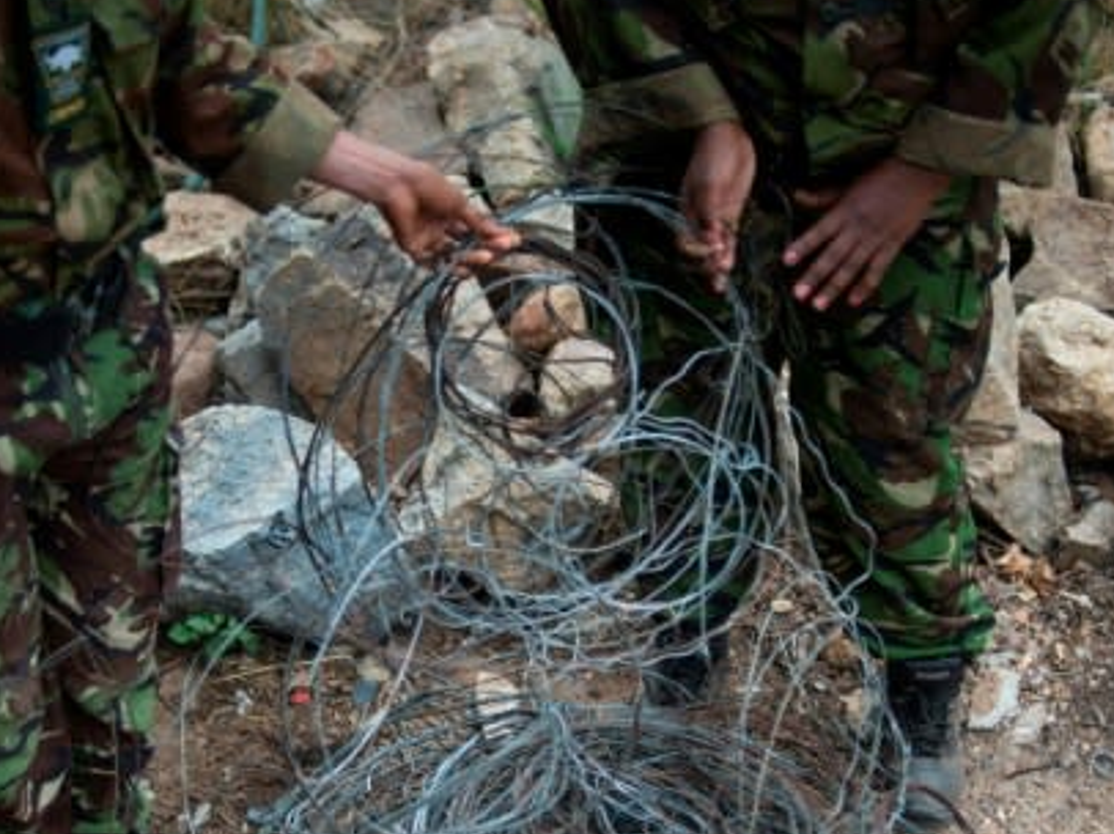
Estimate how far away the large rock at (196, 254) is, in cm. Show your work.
Endpoints: (201, 190), (201, 320)
True size ≈ 33.1 cm
Size in the image = 320 - 190 = 130 px
Focal length ≈ 1640 px
Distance from the camera = focal length × true size / size in the image = 1640 × 33.1 / 130 = 417.6 cm
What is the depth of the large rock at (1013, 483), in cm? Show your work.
Endpoints: (1030, 410), (1030, 553)
True size ≈ 31.8 cm
Size in the image = 553 - 410 = 143 px
Distance from the camera = focal length × true size / size in the image = 1640 × 31.8 / 143 = 364.7 cm
